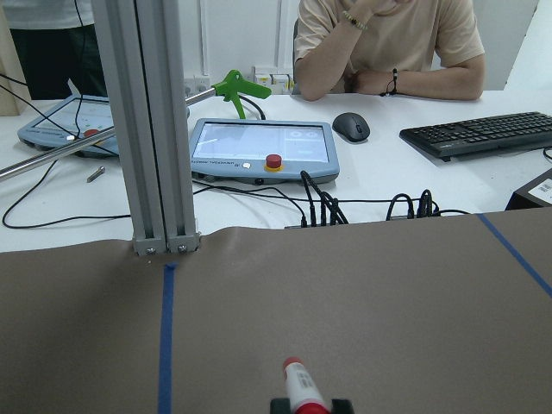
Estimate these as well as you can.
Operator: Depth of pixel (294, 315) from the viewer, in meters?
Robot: 0.382 m.
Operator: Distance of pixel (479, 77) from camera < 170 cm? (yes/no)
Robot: Yes.
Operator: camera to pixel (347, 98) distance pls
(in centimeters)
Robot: 110.7 cm.
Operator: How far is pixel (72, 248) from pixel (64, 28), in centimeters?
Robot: 101.1 cm.
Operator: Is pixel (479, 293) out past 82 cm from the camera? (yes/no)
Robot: No.
